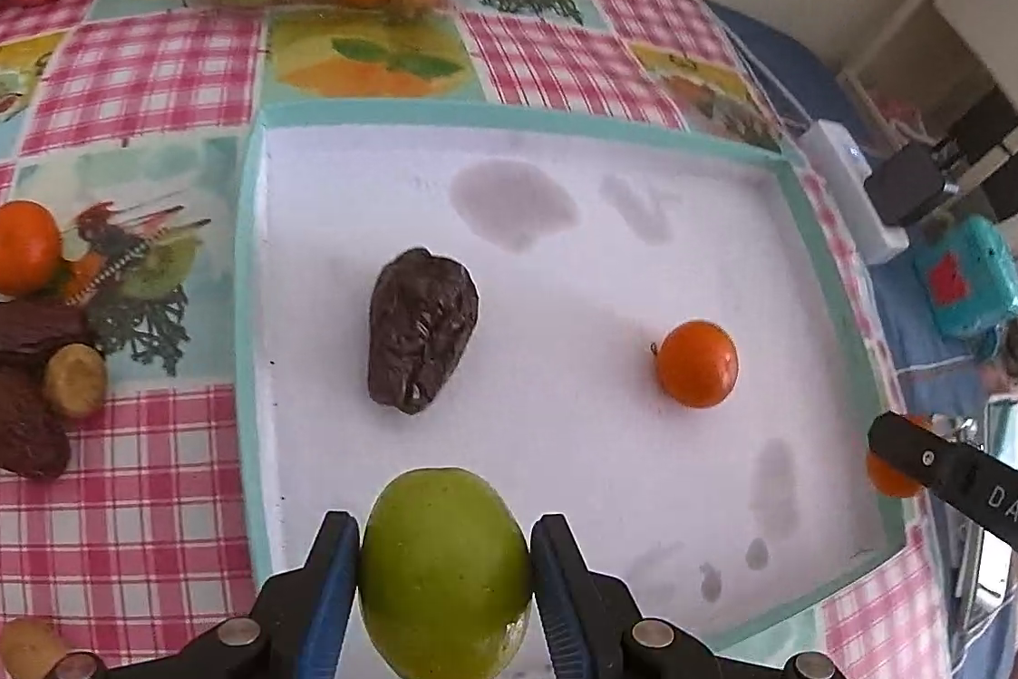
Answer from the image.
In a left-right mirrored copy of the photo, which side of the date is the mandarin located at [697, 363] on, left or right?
left

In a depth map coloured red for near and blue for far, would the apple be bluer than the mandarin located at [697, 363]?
no

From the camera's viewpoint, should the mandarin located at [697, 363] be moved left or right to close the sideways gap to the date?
left

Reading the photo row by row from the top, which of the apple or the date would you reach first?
the date

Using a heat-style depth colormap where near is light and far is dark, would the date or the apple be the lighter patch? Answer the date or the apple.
the apple

